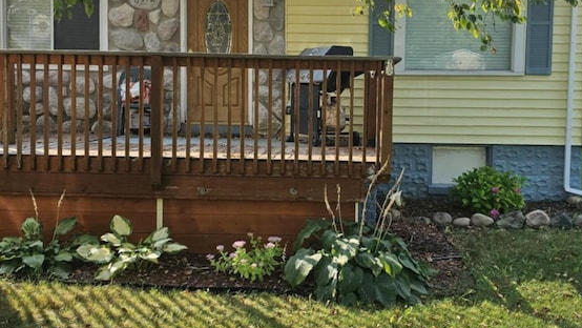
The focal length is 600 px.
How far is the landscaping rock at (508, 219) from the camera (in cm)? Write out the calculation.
Edge pixels: (496, 221), (524, 220)
Actual span ~ 30.0 cm
Apparent span = sqrt((524 - 496)**2 + (221 - 220)**2) = 28 px
Distance = focal length * actual span / apparent span = 600 * 30.0 / 28 = 642.9 cm
